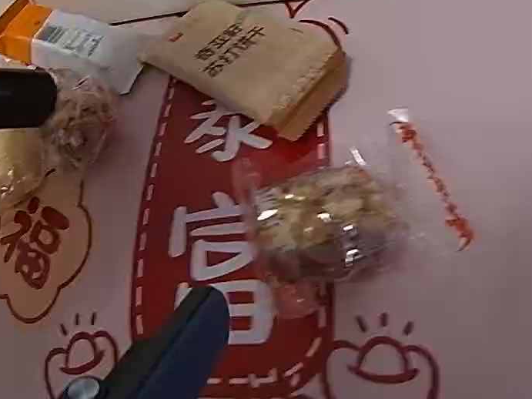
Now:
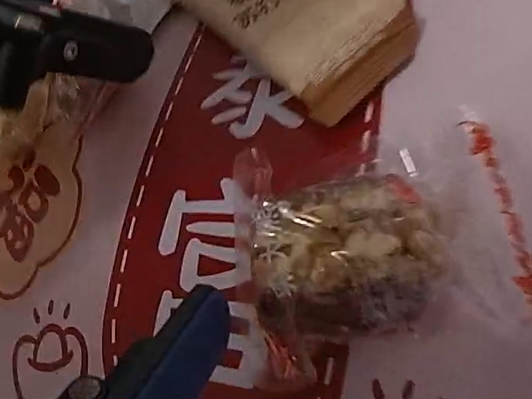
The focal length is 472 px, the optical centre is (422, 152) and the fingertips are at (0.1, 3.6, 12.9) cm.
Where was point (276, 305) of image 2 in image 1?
[281, 262]
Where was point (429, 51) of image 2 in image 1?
[359, 80]
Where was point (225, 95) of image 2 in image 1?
[204, 131]
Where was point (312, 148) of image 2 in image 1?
[282, 159]
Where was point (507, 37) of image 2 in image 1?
[418, 60]
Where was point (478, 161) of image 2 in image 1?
[407, 146]
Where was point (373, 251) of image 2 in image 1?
[345, 211]
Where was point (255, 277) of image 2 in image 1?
[260, 249]
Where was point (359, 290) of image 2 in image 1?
[339, 241]
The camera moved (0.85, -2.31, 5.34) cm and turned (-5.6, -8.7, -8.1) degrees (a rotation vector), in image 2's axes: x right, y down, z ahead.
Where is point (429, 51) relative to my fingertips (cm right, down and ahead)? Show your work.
Match in image 1: (359, 80)
Lens distortion: small
With the camera's turn undone = (359, 80) rotated by (5.6, 8.7, 8.1) degrees = (445, 29)
Parallax in y = 29 - 51 = -22 px
Pixels from centre = 29 - 152 = -123 px
Depth = (focal length * move down - pixels from centre * move ahead) / parallax = (472 * (-2.31) - (-123) * 5.34) / (-22) = (-1090.32 - (-656.82)) / (-22) = -433.5 / (-22) = 19.7 cm
Right of the camera = (x - centre x) * depth / focal length = (429 - 422) * 19.7 / 472 = 0.3 cm
Down from the camera = (y - centre y) * depth / focal length = (51 - 152) * 19.7 / 472 = -4.2 cm
From the fingertips = (right, down, depth) - fingertips = (0.3, -4.2, 19.7) - (0.1, 3.6, 12.9) = (0.2, -7.8, 6.8) cm
Between the fingers? no
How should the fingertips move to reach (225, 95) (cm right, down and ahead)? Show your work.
Match in image 1: (204, 131)
Lens distortion: too large to triangulate
Depth by eye: about 18.1 cm
Right of the camera: about -8.1 cm
Down from the camera: about -2.3 cm
From the fingertips = (right, down, depth) - fingertips = (-8.1, -2.3, 18.1) - (0.1, 3.6, 12.9) = (-8.2, -5.9, 5.2) cm
Between the fingers? no
